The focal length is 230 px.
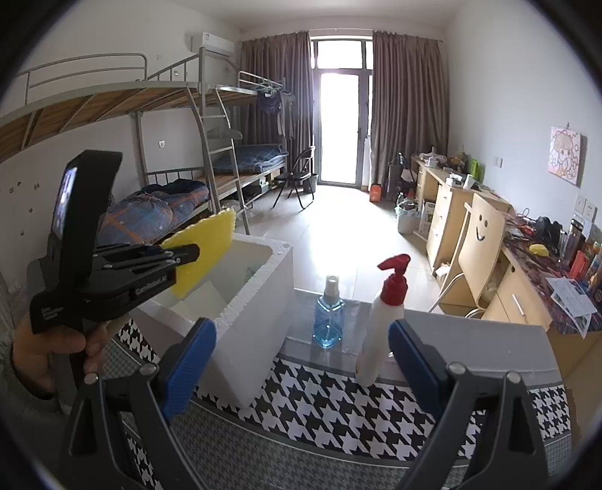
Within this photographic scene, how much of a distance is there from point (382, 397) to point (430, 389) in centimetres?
24.2

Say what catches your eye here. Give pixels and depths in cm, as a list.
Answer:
- box (263, 302): 23.2 cm
- worktop (339, 407): 24.6 cm

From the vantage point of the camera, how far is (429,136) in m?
2.564

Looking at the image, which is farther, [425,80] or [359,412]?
[425,80]

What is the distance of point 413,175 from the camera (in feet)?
7.872

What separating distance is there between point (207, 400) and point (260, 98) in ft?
9.081

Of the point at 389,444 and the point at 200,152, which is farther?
the point at 200,152

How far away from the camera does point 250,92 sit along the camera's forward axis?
194.8 cm

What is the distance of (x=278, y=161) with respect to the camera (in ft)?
9.892

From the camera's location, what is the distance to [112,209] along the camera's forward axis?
996 mm

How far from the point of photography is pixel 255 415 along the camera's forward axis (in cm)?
23.6

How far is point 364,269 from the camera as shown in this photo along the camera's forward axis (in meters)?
1.698

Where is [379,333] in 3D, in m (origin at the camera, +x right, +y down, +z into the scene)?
(0.081, 0.078, 0.219)

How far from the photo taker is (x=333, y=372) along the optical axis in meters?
0.292

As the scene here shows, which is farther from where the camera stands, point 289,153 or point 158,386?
point 289,153

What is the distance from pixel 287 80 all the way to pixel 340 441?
374.4 cm

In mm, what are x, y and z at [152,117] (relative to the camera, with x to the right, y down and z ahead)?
(-1590, -1490, 1751)

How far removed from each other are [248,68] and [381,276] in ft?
11.799
